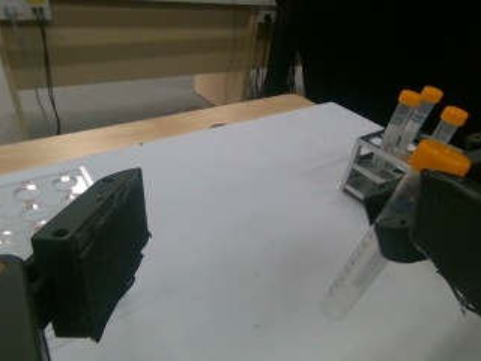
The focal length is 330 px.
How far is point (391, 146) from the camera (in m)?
0.356
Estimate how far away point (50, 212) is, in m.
0.215
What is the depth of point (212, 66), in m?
1.722
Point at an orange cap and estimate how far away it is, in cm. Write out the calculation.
Position in the image: (433, 155)
Endpoints: (413, 154), (469, 160)
Size in pixels = sqrt((469 - 413)^2 + (160 - 154)^2) = 56 px
True size: about 2.1 cm
Depth = focal length * true size / size in pixels = 330 * 2.1 / 56 = 12.4 cm
